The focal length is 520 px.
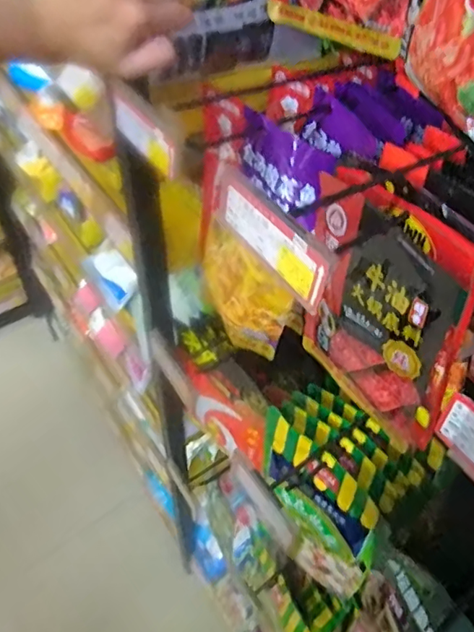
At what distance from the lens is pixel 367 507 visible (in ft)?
1.98

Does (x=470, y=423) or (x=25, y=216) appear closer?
(x=470, y=423)

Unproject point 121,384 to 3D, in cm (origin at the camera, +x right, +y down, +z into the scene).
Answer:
(-26.0, 14.5, 131.4)

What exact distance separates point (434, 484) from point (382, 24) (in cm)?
53.6

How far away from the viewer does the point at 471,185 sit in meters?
0.41

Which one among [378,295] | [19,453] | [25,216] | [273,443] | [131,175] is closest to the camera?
[378,295]

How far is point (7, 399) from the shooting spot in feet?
6.42

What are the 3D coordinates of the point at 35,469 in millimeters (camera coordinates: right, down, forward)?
(-595, 443, 1787)

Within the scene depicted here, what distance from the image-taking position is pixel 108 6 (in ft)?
1.26

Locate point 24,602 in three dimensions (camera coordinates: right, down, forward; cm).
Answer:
(-51.2, 69.1, 151.4)

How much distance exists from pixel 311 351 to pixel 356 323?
0.13m

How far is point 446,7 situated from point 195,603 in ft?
4.69

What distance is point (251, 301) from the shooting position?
56.0 centimetres

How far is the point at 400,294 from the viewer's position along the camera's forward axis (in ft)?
1.30

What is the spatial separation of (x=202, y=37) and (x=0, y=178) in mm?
1201

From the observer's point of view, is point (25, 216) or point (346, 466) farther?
point (25, 216)

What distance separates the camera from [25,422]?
1.94 m

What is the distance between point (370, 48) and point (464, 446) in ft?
1.17

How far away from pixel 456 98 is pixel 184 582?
1.40 metres

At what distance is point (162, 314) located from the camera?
71.5 centimetres

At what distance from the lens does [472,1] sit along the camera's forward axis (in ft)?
0.99

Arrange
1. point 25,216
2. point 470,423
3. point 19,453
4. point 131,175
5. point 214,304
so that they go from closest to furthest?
point 470,423, point 131,175, point 214,304, point 25,216, point 19,453

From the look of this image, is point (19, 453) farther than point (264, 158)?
Yes
